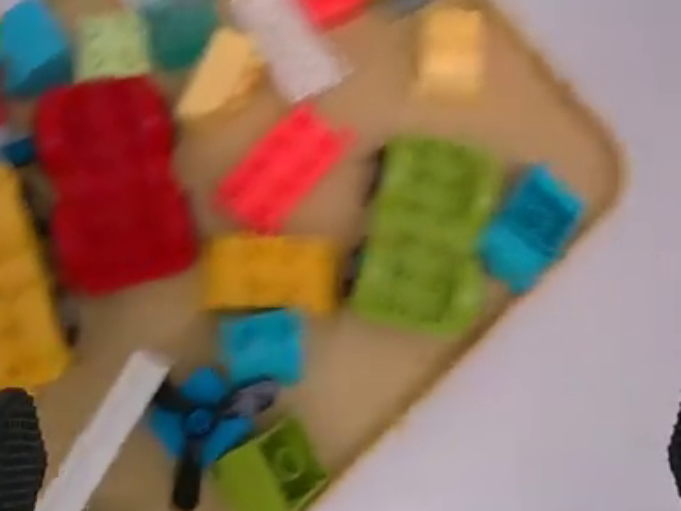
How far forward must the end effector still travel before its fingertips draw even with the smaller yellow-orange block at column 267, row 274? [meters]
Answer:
~0.188m
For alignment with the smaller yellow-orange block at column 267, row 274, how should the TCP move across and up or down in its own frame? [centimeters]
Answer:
4.0cm left, then 10.5cm down
